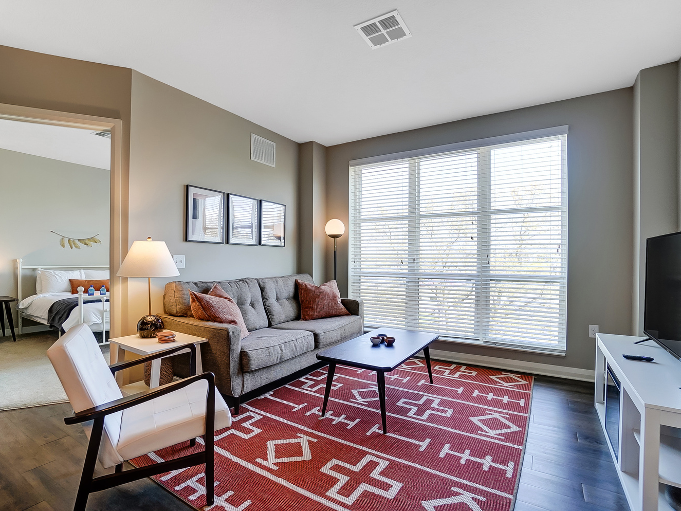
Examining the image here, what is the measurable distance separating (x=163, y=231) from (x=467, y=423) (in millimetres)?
2878

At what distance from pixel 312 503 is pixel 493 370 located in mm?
2665

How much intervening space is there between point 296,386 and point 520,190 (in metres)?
2.95

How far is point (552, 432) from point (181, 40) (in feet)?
12.0

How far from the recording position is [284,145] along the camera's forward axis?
460cm

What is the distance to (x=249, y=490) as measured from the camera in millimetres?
1764

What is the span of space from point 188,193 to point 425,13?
242cm

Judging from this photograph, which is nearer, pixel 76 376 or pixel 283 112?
pixel 76 376

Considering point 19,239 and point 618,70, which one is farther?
point 19,239

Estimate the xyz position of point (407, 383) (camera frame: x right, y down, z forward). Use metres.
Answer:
(0.61, 1.17, 3.31)

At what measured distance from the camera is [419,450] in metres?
2.17

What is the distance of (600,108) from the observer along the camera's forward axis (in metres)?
3.40

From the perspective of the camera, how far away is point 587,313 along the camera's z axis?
3.45 meters

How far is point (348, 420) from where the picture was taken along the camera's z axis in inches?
100

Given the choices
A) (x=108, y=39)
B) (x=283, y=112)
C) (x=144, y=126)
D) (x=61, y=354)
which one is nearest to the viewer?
(x=61, y=354)

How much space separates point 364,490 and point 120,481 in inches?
43.4

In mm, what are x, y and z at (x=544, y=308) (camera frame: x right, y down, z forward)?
(2015, 527, 3616)

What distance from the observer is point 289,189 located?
468 cm

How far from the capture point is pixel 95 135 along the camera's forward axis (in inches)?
174

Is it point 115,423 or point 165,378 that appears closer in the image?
point 115,423

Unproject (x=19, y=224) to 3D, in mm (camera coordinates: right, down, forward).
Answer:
(-4751, -461, 5229)

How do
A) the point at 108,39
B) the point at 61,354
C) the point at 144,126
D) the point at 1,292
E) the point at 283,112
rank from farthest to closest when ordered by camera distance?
the point at 1,292, the point at 283,112, the point at 144,126, the point at 108,39, the point at 61,354

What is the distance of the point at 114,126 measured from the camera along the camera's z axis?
2.81 m
